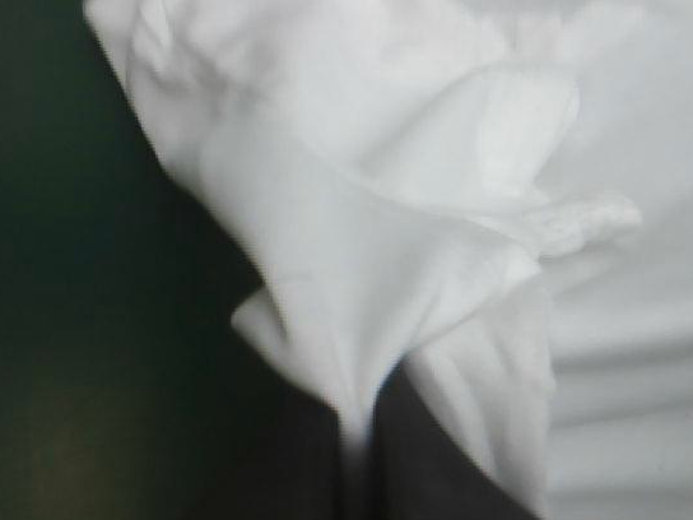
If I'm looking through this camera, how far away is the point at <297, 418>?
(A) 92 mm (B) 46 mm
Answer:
(A) 92 mm
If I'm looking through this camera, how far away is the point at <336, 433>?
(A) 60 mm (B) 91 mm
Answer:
(B) 91 mm
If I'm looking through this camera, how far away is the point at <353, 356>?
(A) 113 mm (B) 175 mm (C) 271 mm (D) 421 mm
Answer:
(A) 113 mm
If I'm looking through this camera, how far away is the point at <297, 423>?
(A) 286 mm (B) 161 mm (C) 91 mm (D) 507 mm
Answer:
(C) 91 mm
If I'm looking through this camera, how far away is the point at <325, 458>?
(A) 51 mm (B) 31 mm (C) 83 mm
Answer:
(C) 83 mm
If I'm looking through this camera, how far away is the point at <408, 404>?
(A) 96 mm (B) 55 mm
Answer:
(A) 96 mm
